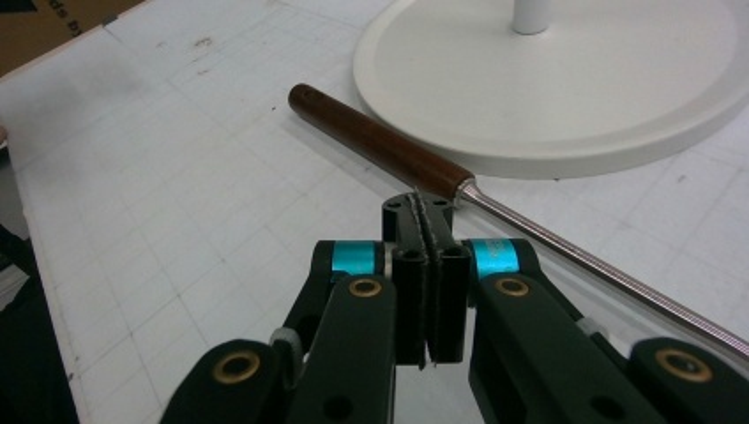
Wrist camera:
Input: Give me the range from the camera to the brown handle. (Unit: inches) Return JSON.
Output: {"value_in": 6.5}
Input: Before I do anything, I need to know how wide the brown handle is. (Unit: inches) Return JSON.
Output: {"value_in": 0.7}
